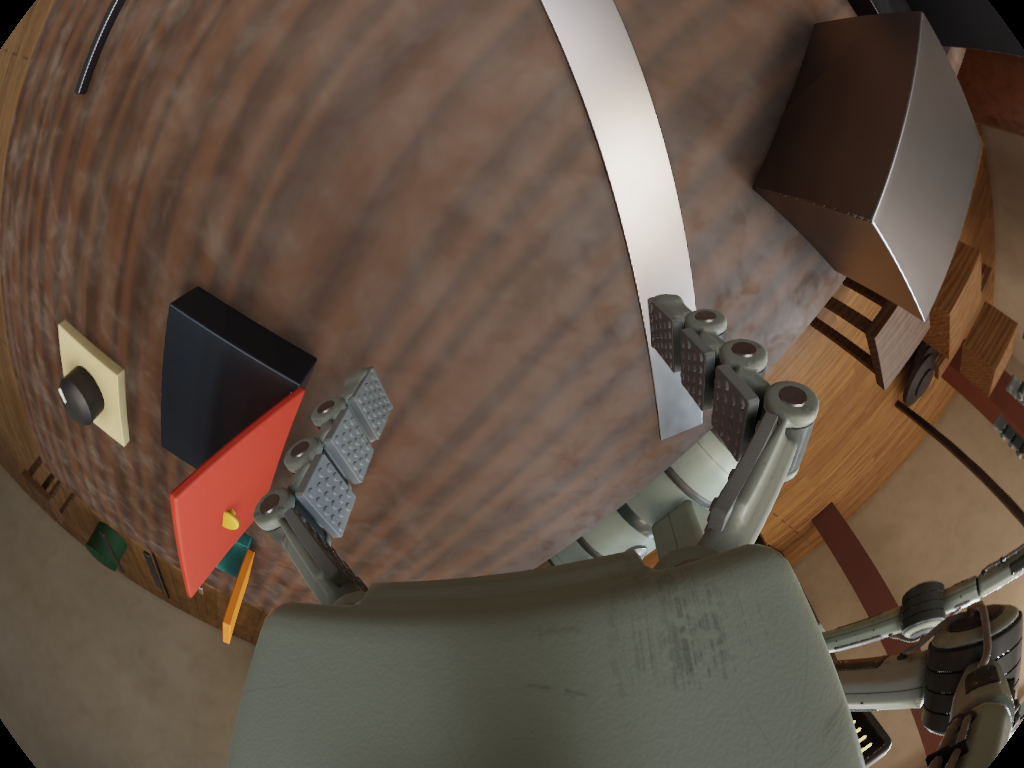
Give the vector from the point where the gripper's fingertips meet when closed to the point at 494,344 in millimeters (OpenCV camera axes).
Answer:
(-13, -18, 130)

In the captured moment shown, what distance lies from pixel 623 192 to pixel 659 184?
1.12 inches

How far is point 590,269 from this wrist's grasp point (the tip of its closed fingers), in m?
0.137

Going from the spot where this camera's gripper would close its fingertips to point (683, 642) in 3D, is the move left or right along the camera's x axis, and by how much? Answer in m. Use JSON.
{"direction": "right", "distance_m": 0.019}

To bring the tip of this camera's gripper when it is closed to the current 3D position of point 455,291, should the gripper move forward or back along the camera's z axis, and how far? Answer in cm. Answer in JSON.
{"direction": "forward", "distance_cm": 10.4}

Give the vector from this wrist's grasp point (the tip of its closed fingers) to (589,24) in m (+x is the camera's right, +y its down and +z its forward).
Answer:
(0.050, -0.218, 0.003)

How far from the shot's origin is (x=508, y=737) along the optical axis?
26 mm

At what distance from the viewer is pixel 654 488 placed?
69.3 centimetres

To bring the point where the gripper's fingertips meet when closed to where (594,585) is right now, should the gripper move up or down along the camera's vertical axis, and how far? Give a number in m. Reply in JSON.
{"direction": "down", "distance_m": 0.038}

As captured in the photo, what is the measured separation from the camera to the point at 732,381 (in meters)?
0.084

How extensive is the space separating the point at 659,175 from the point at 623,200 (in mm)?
34

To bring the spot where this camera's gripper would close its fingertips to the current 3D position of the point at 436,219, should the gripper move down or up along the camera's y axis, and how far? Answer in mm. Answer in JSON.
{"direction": "up", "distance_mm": 97}

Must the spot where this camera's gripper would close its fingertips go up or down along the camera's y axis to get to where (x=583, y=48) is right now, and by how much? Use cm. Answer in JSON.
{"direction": "up", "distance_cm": 20.1}

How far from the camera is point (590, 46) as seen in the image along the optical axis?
0.531 feet

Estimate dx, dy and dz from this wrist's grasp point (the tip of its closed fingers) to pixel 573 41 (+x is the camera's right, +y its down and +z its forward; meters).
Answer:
(0.039, -0.205, 0.010)

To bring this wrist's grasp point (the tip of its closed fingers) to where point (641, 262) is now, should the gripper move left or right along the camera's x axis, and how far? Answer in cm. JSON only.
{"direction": "right", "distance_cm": 9.5}

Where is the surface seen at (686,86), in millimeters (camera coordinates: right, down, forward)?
(122, -208, 178)

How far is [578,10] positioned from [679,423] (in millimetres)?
361

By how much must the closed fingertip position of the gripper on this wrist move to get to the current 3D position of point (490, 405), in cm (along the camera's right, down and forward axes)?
(-1.8, 3.0, 16.1)

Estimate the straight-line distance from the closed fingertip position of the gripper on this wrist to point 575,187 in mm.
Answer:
144
